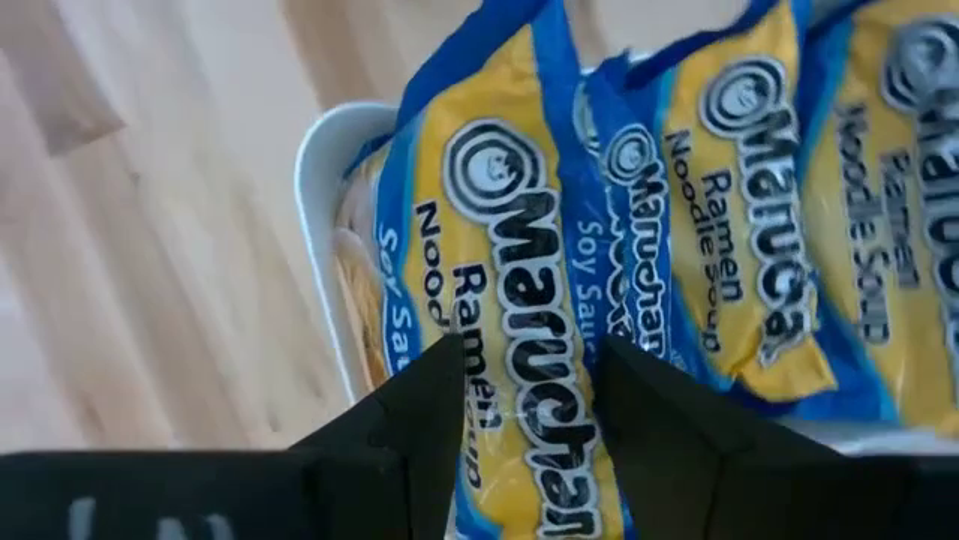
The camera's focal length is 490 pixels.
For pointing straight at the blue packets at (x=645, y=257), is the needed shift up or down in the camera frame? up
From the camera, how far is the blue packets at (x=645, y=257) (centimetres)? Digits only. 11.2
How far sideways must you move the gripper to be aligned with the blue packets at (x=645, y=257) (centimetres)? 2.6 right
